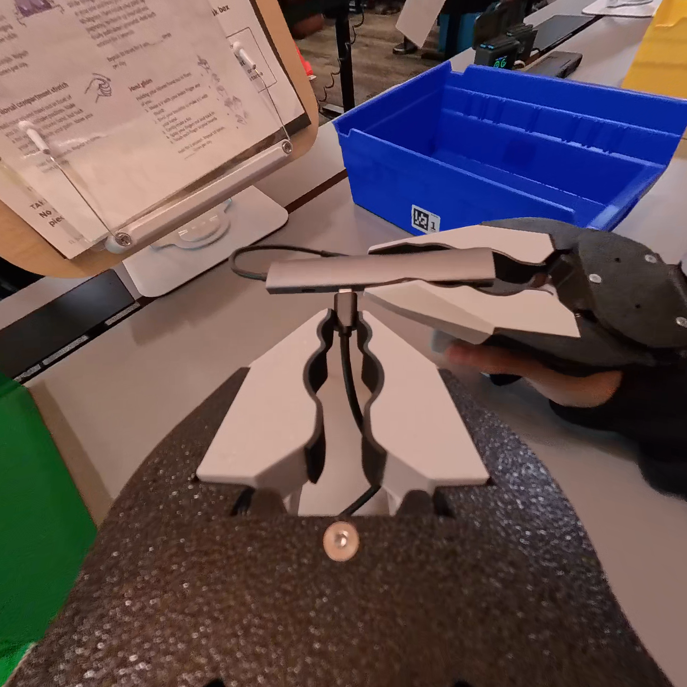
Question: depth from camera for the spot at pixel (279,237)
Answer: ~15.7 in

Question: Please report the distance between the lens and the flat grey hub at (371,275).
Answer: ~5.9 in

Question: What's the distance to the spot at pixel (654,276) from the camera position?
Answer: ~5.9 in

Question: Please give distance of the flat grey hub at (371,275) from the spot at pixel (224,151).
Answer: ~9.7 in

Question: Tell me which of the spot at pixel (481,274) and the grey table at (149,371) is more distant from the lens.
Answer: the grey table at (149,371)

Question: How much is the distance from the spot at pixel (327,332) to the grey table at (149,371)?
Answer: ~10.7 in

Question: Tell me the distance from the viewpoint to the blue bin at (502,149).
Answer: ~15.7 in

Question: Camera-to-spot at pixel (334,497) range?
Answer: ~8.7 in

